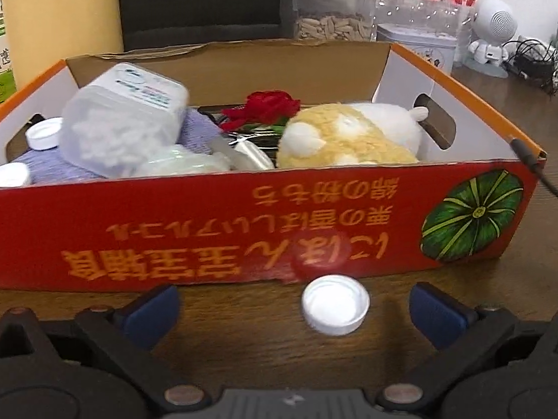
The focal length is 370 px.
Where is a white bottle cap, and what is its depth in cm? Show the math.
Position in the image: (336, 305)
Endpoints: (301, 305), (369, 305)
Apparent size = 369 − 301 = 68 px
Real size ≈ 3.1 cm
Depth = focal length × real size ÷ apparent size = 370 × 3.1 ÷ 68 = 16.9 cm
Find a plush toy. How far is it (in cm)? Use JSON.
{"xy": [347, 137], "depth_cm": 19.9}
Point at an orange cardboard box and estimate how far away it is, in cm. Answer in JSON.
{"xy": [217, 230], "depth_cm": 15.1}
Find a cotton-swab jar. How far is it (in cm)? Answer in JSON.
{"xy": [125, 120], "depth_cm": 18.5}
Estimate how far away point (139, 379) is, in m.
0.063
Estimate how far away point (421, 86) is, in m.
0.285
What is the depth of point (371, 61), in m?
0.345
